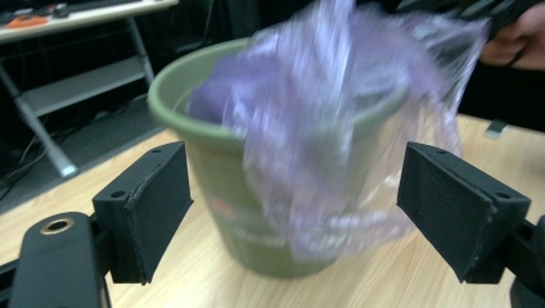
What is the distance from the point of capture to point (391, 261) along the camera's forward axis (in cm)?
30.2

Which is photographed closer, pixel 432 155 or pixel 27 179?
pixel 432 155

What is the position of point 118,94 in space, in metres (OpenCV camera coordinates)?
(-1.171, -0.458, 2.114)

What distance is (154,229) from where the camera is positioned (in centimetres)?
7.7

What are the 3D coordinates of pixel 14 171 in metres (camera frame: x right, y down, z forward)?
(-1.432, 0.095, 1.537)

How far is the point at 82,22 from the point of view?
1281 mm

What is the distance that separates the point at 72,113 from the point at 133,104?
1.370 ft

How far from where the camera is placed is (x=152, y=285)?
29.9cm

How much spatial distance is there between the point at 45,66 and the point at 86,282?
2.162m

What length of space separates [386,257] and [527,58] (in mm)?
277

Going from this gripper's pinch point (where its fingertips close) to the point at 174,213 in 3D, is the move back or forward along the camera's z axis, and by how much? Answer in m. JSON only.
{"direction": "back", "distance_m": 0.023}

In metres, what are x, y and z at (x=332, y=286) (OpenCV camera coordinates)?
(0.061, 0.136, 0.284)

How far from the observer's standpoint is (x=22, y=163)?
160.2 centimetres

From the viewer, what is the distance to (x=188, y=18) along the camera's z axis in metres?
2.243

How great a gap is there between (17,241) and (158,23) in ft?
6.890

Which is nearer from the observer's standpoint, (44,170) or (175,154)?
(175,154)

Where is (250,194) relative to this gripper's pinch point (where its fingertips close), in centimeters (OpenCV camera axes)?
(-2.7, 2.3, 9.6)

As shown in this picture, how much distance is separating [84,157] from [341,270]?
182.3 cm

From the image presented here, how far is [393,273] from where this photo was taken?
0.290 metres

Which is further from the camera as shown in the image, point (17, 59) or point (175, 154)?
point (17, 59)

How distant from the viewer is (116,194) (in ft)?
0.226

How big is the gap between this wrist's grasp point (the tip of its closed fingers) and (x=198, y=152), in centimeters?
10.3

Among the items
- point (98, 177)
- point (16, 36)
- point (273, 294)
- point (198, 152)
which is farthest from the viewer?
point (16, 36)

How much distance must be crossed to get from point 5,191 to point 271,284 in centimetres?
181.4

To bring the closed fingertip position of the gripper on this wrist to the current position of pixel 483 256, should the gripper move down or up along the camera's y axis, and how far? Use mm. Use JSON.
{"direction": "down", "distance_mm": 18}

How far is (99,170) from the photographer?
47.3 cm

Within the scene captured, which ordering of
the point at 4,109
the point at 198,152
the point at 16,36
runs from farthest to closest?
the point at 4,109 > the point at 16,36 > the point at 198,152
